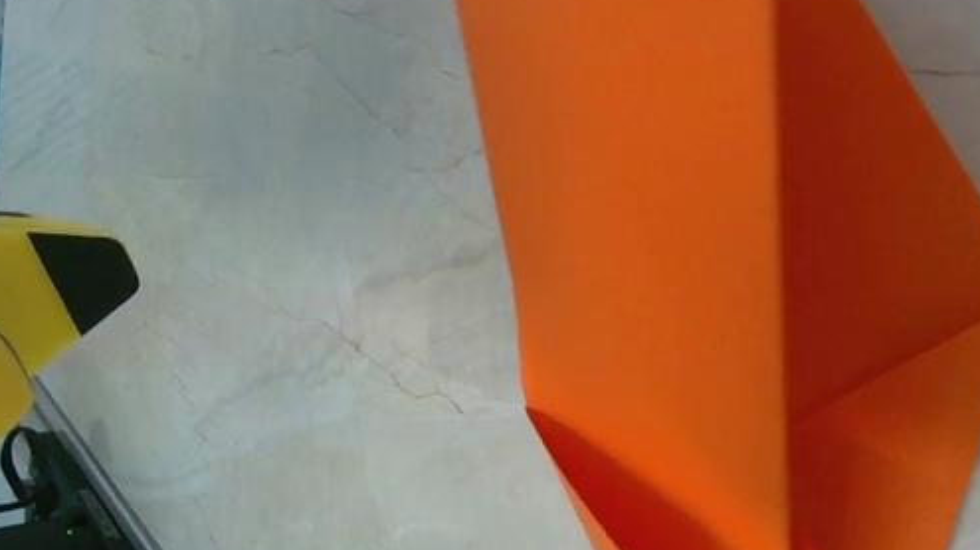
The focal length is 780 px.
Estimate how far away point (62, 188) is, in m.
0.43
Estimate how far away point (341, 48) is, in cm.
24.6
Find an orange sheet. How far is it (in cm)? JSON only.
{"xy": [771, 289], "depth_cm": 14.7}
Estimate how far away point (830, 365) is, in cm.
14.2
